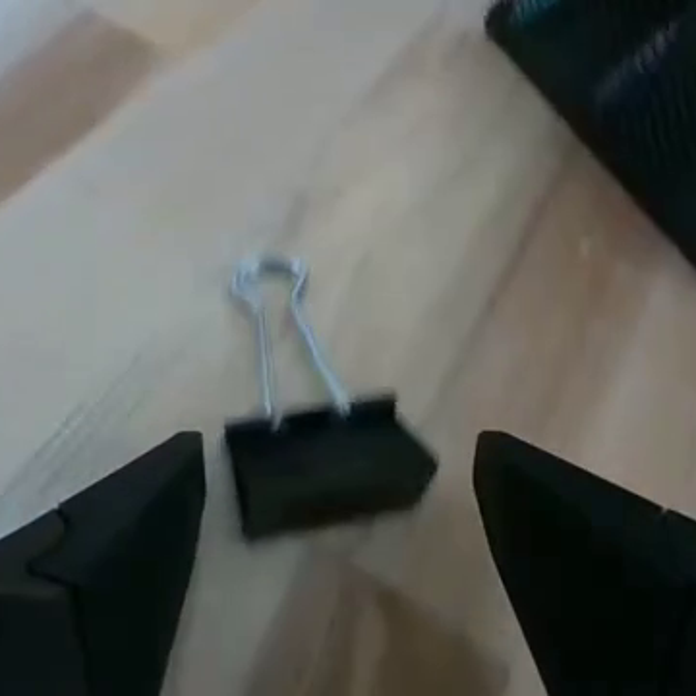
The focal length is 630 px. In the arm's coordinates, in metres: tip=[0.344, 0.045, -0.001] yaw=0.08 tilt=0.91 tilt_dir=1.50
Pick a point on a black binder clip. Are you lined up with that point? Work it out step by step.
Black binder clip: at (321, 464)
Going straight down, the gripper lands at: (342, 465)
Offset right in the picture ≈ -0.004 m
Offset up in the picture ≈ 0.000 m
Picture right, in the arm's axes = (cos(yaw), sin(yaw)) = (cos(0.08), sin(0.08)) = (0.997, 0.080)
Picture up, in the arm's axes = (-sin(yaw), cos(yaw)) = (-0.080, 0.997)
Move = offset right · picture right + offset up · picture up = -0.004 · (0.997, 0.080) + 0.000 · (-0.080, 0.997) = (-0.004, 0.000) m
Goal = tip + move = (0.344, 0.045) + (-0.004, 0.000) = (0.340, 0.045) m
Distance to move = √((-0.004)² + 0.000²) = 0.004 m
Lined up (within 0.02 m)? 0.004 < 0.02, so yes
